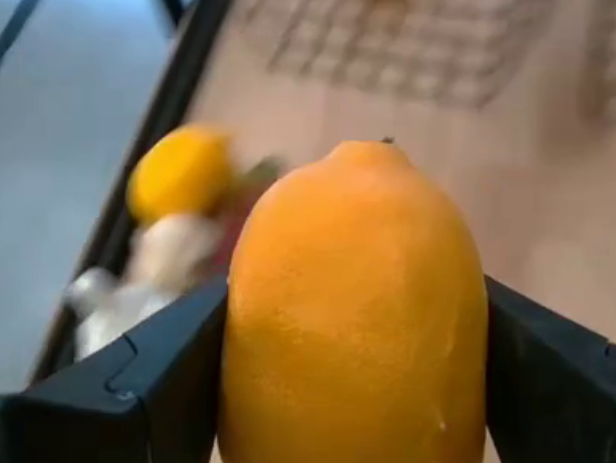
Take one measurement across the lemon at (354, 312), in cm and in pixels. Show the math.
Physical size ≈ 4.2 cm
Edges: (227, 312), (487, 312)
Size in pixels = 487 - 227 = 260 px
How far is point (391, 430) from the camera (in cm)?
7.1
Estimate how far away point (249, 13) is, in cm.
41.3
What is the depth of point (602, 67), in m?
0.341
